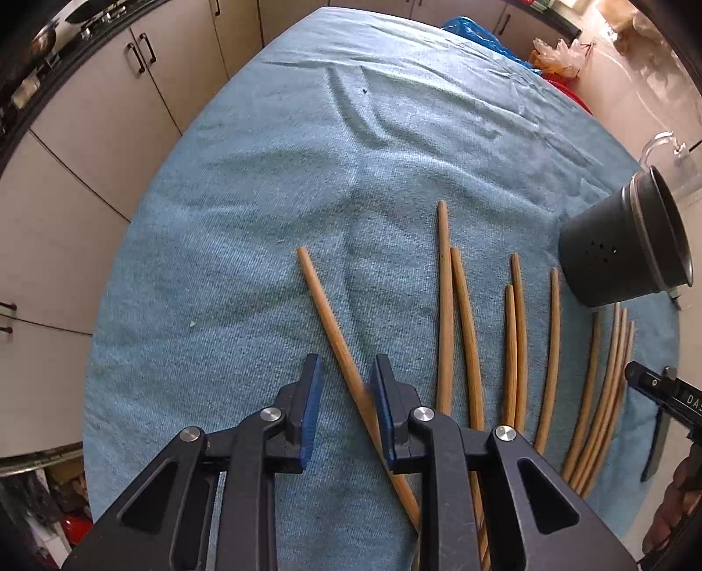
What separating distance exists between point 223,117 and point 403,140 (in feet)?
0.446

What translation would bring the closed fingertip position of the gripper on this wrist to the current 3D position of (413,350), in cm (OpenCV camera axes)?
(3.3, -0.6, 0.2)

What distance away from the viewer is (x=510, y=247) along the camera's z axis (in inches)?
6.02

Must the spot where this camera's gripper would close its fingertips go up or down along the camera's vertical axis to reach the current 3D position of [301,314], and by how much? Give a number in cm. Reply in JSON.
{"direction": "up", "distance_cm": 2.4}

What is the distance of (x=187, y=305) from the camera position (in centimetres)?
12.5

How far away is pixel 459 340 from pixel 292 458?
10.8 centimetres

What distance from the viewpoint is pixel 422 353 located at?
0.434 feet

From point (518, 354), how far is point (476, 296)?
0.045m

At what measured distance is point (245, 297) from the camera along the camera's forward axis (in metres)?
0.129

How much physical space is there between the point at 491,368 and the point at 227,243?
0.163 metres

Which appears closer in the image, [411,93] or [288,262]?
[288,262]

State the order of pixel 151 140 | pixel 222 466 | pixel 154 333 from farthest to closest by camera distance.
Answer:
pixel 151 140 → pixel 154 333 → pixel 222 466

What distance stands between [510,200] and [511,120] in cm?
11.4

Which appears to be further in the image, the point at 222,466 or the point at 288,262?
the point at 288,262

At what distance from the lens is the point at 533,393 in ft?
0.438

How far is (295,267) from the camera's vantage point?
137 millimetres

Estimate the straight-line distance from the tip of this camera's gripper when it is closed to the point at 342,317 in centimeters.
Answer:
2.3

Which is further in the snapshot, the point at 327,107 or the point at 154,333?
the point at 327,107

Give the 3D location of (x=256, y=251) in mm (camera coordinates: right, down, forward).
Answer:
(-50, -22, 137)

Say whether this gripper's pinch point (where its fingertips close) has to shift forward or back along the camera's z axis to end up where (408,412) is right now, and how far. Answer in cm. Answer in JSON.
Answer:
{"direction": "back", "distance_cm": 5.0}

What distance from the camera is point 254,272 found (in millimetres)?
133

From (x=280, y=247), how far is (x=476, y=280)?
0.369 ft

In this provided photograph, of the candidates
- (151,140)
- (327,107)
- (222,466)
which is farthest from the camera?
(151,140)

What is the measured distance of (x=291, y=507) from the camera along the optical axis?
107 mm

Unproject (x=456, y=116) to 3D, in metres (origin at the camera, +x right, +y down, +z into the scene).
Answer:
(0.090, -0.148, 0.178)

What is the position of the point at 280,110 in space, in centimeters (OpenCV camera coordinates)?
(-5.0, -13.4, 16.1)

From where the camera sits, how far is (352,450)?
11.8 cm
